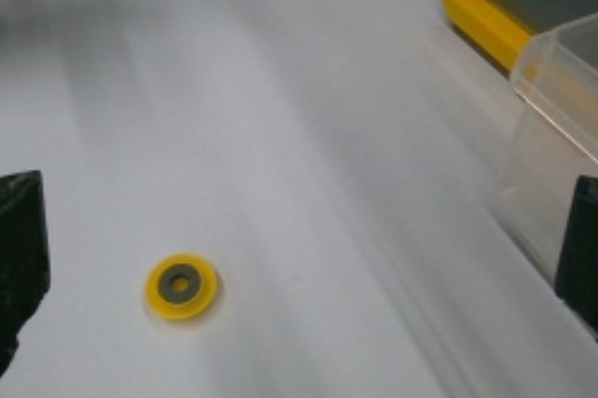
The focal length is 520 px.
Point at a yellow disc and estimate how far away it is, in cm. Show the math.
Position in the image: (181, 286)
Opposite edges: (156, 311), (205, 262)
Span in the image = sqrt((205 - 156)**2 + (311 - 262)**2) = 69 px
Actual span ~ 2.8 cm
Distance from the camera = focal length * actual span / span in the image = 520 * 2.8 / 69 = 21.1 cm
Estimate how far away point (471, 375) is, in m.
0.191
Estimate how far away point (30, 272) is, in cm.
8.3
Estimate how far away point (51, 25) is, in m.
0.363
